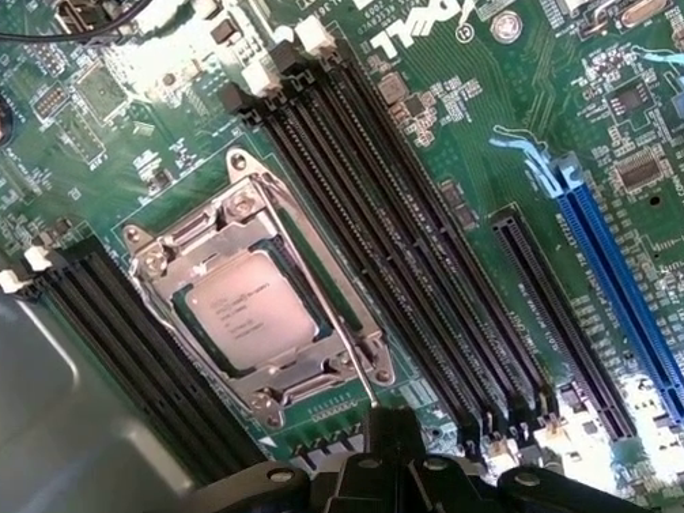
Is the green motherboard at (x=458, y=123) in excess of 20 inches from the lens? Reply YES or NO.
NO.
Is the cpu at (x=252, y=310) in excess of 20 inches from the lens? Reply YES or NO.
NO.
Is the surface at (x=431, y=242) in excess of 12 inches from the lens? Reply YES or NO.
NO.
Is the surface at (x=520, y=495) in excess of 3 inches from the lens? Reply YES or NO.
YES.
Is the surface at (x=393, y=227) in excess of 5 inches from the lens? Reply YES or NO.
YES.
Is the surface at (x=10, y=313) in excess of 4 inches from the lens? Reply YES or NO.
YES.
